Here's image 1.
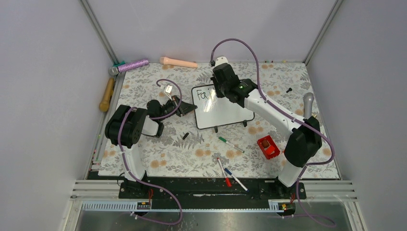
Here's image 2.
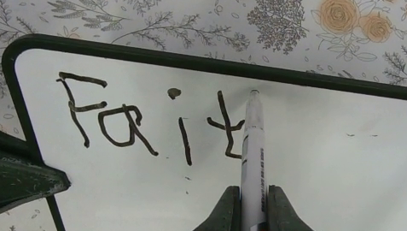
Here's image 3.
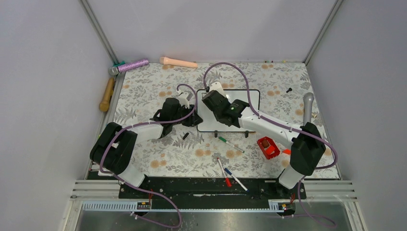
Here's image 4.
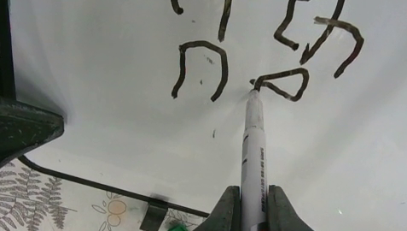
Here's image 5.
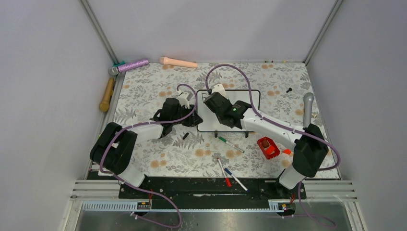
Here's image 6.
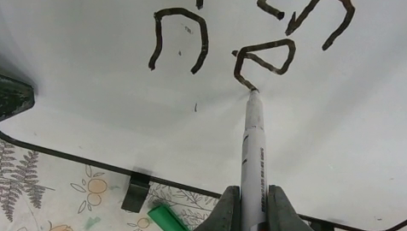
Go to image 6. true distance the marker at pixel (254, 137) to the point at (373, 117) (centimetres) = 7.5
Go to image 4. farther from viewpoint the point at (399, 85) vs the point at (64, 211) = point at (64, 211)
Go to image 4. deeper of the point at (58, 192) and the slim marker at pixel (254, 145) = point at (58, 192)
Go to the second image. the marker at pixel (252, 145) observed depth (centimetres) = 14.9
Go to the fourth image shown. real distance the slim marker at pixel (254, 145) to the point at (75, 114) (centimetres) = 11.2
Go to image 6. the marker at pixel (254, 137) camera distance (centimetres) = 15.4
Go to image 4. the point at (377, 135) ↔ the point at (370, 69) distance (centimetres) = 4.5
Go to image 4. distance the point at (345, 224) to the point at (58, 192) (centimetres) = 21.2
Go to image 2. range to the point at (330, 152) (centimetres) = 20.4
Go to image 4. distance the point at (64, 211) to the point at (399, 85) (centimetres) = 23.8
